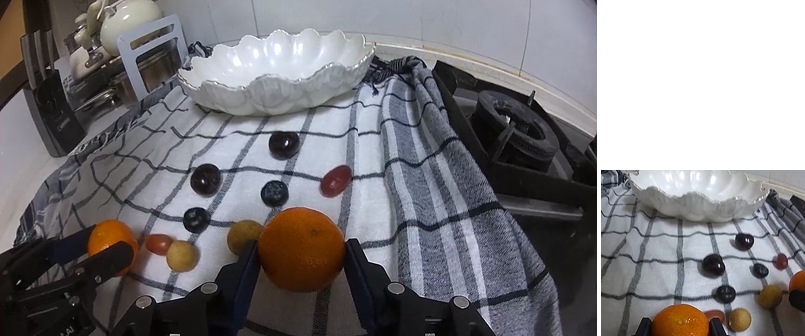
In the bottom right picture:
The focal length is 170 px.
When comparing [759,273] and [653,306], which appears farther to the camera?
[759,273]

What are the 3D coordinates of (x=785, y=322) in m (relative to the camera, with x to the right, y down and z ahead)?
(0.096, 0.074, 0.163)

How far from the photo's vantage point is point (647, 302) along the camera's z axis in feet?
0.524

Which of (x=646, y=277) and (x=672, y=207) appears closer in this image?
(x=646, y=277)

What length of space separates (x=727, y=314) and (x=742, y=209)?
167 millimetres

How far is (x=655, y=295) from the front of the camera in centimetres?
16.9

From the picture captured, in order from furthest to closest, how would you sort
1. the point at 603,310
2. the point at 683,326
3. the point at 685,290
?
the point at 685,290
the point at 603,310
the point at 683,326

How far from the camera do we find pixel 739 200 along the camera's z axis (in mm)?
231

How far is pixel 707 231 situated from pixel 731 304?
0.461ft

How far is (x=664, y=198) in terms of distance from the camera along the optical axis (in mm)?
234

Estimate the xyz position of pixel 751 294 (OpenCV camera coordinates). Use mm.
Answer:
(57, 46, 189)

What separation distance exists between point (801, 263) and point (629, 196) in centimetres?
39.6

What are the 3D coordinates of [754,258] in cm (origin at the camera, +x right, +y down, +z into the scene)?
(7.5, 0.6, 24.3)

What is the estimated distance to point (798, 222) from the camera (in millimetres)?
304

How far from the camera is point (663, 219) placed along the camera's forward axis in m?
0.296

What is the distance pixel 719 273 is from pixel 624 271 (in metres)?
0.113

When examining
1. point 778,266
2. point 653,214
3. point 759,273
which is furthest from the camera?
point 653,214

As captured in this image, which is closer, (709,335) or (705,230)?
(709,335)

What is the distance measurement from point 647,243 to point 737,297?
0.474ft

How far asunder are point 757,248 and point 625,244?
20.2 cm

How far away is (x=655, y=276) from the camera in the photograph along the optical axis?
190 mm

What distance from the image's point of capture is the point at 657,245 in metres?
0.236

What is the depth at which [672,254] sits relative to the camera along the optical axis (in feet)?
0.733
